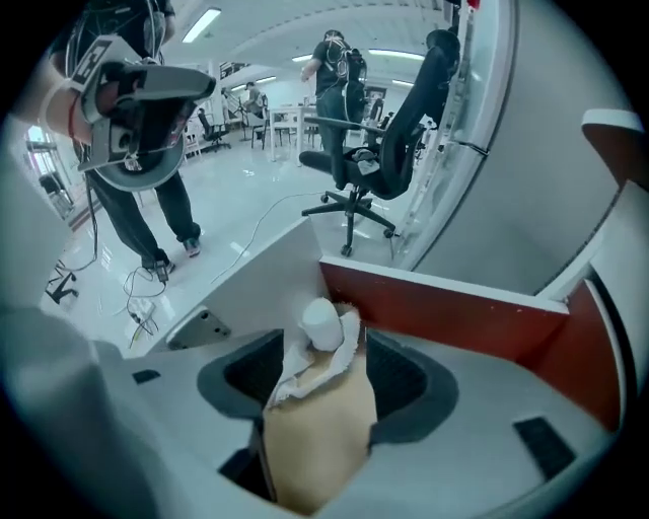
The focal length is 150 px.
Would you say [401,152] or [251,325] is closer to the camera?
[251,325]

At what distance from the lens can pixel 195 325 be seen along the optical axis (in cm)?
8.1

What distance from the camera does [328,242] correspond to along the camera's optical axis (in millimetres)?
923

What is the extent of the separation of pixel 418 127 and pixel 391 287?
0.765m

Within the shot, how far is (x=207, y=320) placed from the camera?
0.088 m

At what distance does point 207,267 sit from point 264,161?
202.7 centimetres

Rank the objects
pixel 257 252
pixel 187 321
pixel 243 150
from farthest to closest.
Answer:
1. pixel 243 150
2. pixel 257 252
3. pixel 187 321

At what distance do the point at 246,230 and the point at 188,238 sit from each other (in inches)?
14.79

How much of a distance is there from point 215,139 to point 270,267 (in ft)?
13.853

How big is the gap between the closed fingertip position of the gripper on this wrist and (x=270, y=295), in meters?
0.055

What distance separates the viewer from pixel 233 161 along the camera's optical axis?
208.2cm

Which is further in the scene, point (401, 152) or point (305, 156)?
point (305, 156)

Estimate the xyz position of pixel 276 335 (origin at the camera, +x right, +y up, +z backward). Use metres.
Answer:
(-0.027, -0.045, -0.081)

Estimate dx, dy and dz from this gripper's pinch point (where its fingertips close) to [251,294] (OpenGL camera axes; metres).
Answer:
(-0.054, 0.022, -0.014)

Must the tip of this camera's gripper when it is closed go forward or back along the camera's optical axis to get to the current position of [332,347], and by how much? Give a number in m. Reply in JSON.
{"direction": "forward", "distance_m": 0.065}

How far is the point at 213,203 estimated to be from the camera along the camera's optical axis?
1196mm

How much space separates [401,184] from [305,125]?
1791 millimetres

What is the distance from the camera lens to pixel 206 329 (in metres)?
0.088

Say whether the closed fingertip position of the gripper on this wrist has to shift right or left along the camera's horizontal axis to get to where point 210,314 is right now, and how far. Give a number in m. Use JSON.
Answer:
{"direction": "left", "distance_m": 0.072}

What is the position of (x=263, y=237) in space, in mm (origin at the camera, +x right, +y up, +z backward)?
(-384, 127, -927)

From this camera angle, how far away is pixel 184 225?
67.9cm

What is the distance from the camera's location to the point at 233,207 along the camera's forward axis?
115.4cm

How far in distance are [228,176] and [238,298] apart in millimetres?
2182

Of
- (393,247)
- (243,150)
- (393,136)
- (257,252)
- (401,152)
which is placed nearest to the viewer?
(257,252)

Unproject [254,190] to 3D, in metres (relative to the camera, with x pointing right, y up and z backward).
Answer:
(-0.694, 0.676, -1.374)

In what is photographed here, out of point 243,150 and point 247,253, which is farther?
point 243,150

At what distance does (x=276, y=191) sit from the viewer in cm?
136.8
